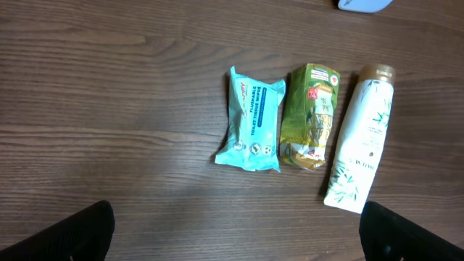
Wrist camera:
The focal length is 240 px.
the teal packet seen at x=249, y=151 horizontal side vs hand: right
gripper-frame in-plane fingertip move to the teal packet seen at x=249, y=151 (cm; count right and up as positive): [2, -7]
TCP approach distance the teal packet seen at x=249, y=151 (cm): 17
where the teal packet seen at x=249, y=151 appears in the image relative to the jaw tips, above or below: above
